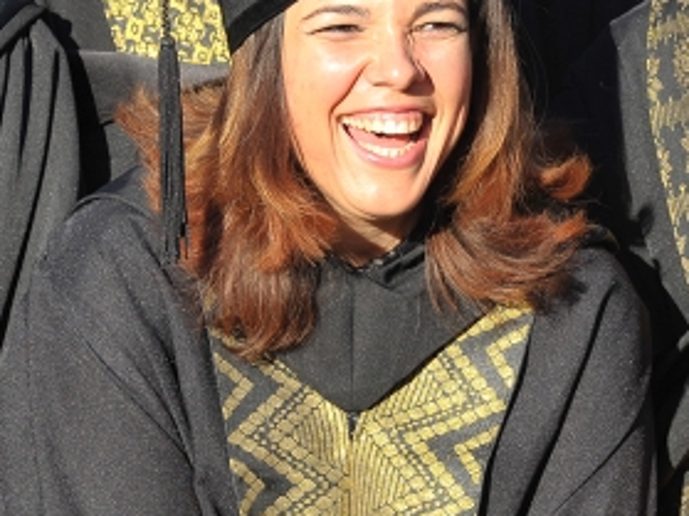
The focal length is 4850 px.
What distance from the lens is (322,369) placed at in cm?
690

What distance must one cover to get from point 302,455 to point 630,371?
521 mm

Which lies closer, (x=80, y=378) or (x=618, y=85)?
(x=80, y=378)

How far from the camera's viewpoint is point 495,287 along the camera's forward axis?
22.9 feet

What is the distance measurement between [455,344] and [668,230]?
29.4 inches

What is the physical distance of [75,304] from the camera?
6708mm

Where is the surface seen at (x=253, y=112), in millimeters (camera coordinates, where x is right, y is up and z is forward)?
(-133, 211, 7047)

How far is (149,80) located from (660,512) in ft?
4.93

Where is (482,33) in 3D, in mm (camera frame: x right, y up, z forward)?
(204, 332, 7158)

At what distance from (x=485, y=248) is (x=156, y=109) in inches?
22.7

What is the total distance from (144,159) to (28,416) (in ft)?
1.66

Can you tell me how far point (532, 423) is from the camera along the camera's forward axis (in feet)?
22.6

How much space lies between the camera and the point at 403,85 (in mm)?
6853

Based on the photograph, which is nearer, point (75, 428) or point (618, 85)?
point (75, 428)

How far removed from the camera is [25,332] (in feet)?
22.4

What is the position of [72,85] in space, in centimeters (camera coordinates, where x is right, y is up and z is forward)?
(-45, 29, 809)

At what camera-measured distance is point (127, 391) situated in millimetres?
6641

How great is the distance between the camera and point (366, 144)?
694 cm

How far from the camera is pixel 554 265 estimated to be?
277 inches

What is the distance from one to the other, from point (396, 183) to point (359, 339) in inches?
9.0
